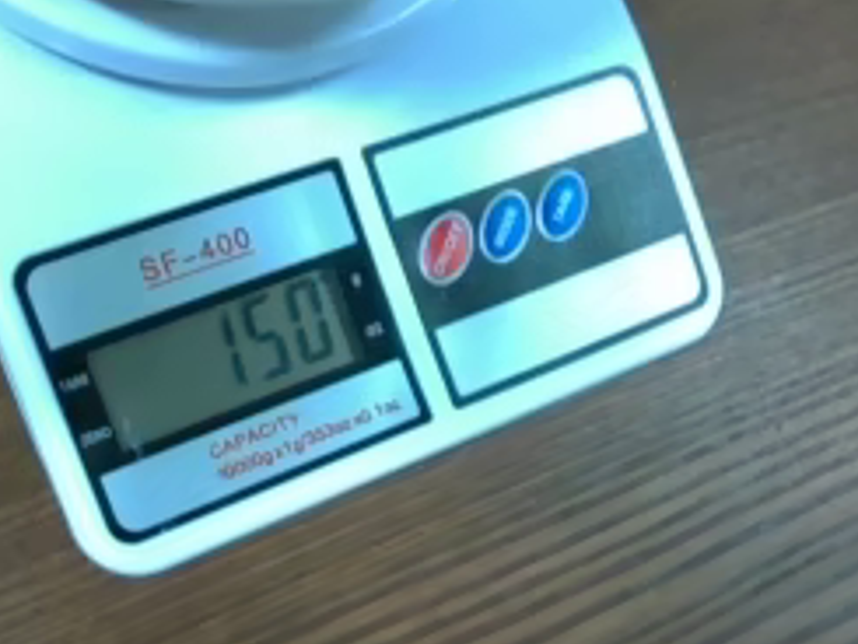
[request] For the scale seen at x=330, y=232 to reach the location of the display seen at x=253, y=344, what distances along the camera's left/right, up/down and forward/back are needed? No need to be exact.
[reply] left 1 centimeter, down 2 centimeters, back 1 centimeter
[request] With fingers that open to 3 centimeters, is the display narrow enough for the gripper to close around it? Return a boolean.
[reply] true
